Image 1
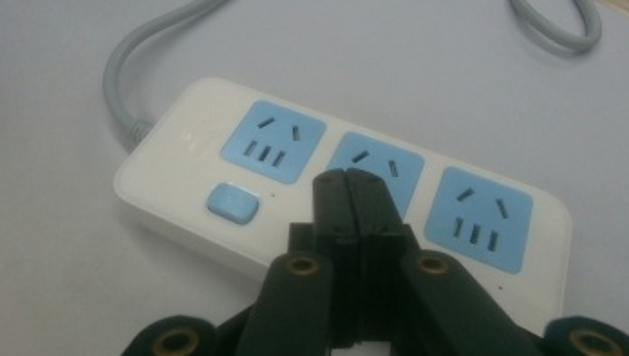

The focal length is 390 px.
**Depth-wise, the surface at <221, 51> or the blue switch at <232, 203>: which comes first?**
The blue switch at <232, 203>.

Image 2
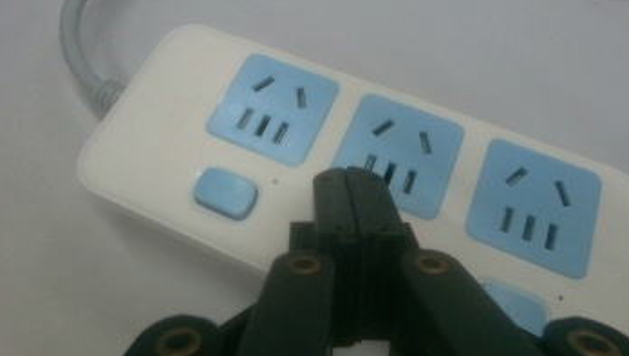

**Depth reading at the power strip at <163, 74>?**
0.135 m.

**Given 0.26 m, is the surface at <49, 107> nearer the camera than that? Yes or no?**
Yes.

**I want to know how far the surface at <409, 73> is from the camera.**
0.169 m.

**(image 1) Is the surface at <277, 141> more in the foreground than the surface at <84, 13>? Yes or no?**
Yes.

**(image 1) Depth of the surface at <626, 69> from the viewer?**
0.227 m.

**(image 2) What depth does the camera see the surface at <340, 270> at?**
0.076 m.

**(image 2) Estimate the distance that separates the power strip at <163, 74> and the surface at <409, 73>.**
0.100 m.

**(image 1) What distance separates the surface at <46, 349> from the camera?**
0.147 m.

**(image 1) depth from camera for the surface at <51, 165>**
0.190 m.

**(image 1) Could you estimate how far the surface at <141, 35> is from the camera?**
0.222 m.

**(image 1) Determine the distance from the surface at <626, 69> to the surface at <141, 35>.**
0.280 m.

